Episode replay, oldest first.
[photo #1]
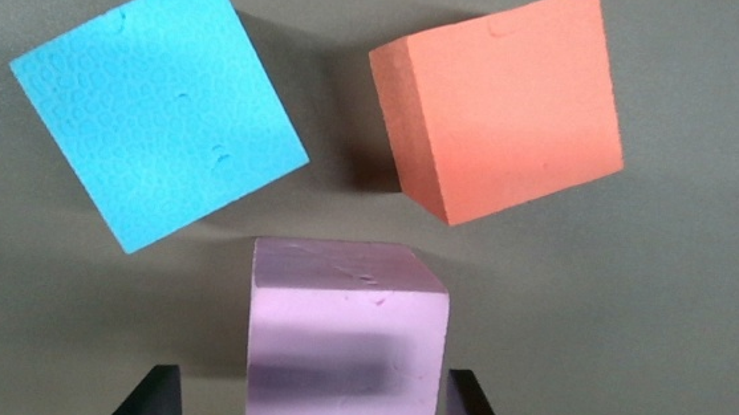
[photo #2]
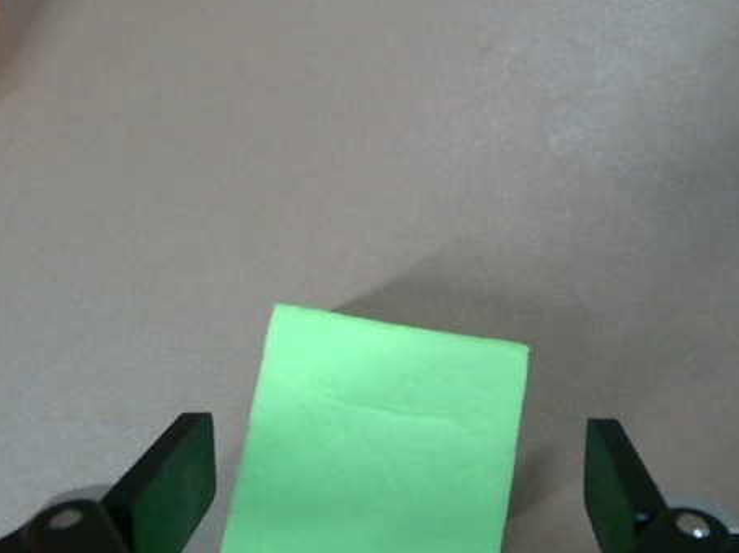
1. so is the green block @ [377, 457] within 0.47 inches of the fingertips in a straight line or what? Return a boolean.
false
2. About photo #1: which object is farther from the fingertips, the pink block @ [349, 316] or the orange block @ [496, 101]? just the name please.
the orange block
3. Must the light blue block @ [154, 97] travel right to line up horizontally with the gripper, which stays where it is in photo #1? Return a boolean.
true
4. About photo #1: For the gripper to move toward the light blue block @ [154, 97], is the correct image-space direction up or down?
up
